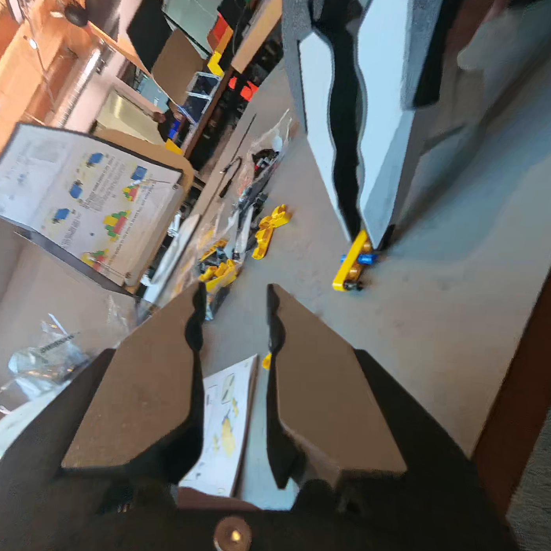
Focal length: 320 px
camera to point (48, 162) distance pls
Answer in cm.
Looks like 62.9 centimeters.
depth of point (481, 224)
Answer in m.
About 0.143 meters.
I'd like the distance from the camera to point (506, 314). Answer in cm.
Its depth is about 11.6 centimeters.
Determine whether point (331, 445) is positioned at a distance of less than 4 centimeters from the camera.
Nope
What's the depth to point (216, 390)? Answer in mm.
Maybe 238 millimeters.
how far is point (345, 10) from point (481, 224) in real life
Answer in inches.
Close to 4.4 inches.
